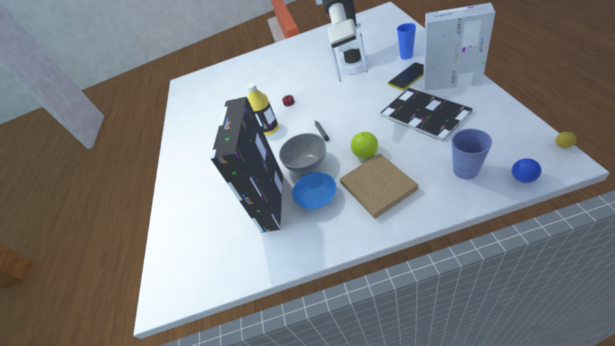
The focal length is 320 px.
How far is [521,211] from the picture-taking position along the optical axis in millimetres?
1352

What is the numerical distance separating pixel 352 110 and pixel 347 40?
0.848ft

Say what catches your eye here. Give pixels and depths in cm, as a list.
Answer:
- cup (406,40): 111.5 cm
- book (426,113): 94.6 cm
- marker (321,131): 100.6 cm

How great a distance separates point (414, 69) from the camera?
1.112 m

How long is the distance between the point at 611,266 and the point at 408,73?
85.4cm

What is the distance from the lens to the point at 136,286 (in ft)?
5.181

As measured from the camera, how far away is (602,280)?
42.2 cm

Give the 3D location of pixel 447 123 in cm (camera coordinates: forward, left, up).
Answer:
(90.0, -39.9, 14.2)

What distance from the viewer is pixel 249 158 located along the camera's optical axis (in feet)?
2.236

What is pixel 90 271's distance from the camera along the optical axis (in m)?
1.716

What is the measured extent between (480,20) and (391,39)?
0.485m

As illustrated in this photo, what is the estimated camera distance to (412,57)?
1.179 meters

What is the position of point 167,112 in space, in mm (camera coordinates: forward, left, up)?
(1351, 599, 256)

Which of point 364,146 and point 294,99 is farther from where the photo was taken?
point 294,99

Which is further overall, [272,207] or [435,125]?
[435,125]

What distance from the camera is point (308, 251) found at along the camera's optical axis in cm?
75.7

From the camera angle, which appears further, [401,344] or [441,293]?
[401,344]

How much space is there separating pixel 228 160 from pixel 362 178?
0.367m
